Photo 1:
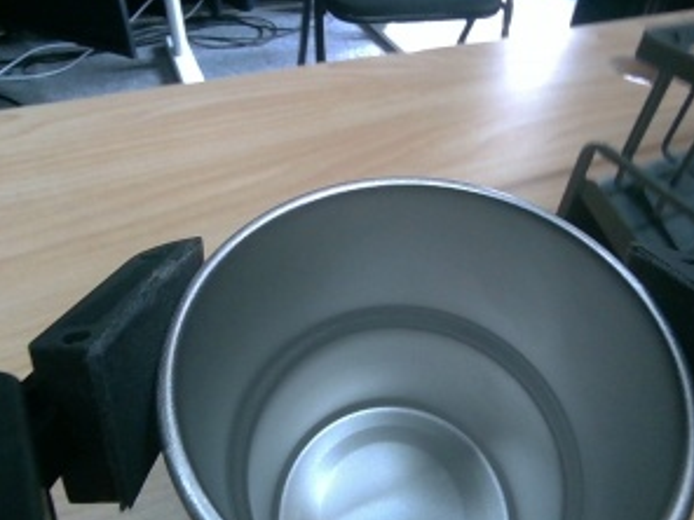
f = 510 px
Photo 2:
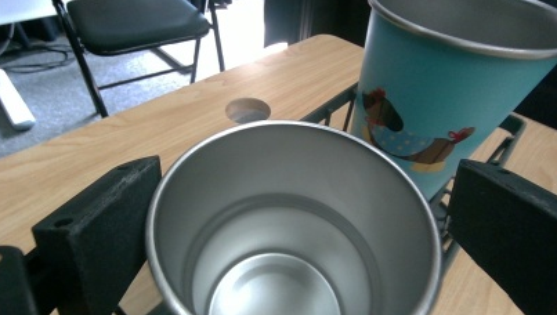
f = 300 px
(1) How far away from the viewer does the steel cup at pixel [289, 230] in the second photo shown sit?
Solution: Close to 4.5 inches.
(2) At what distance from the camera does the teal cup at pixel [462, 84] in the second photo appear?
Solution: Maybe 4.5 inches.
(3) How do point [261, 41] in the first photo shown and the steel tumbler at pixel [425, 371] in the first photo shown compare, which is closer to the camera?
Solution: The steel tumbler at pixel [425, 371] in the first photo shown.
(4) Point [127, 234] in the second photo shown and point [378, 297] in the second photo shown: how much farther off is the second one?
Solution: It's 1.2 inches deeper.
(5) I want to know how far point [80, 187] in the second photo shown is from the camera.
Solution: Approximately 9.5 inches.
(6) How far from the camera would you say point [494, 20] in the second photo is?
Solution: Somewhere near 5.9 inches.
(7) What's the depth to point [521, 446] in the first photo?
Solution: About 4.0 inches.
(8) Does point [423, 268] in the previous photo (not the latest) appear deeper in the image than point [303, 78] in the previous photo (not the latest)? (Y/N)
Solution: N.
